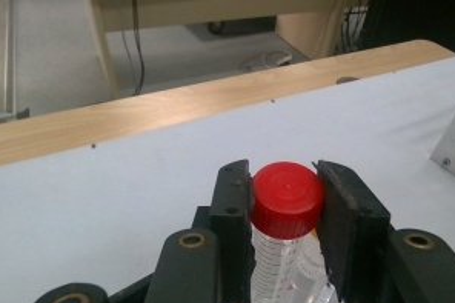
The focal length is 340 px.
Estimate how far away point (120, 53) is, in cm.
193.8
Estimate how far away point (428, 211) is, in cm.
28.4
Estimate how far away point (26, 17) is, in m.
2.24
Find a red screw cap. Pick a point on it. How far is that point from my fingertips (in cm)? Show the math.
Where the fingertips would meet: pixel (278, 190), depth ~ 11.2 cm
Red screw cap: pixel (288, 189), depth ~ 9.3 cm
Ahead = object depth - fingertip depth = 9.3 - 11.2 = -1.9 cm
Right of the fingertips ~ 0.1 cm
Down from the fingertips ~ 0.0 cm
Total distance = sqrt(ahead**2 + right**2 + down**2) = sqrt((-1.9)**2 + 0.1**2 + 0.0**2) = 1.9 cm
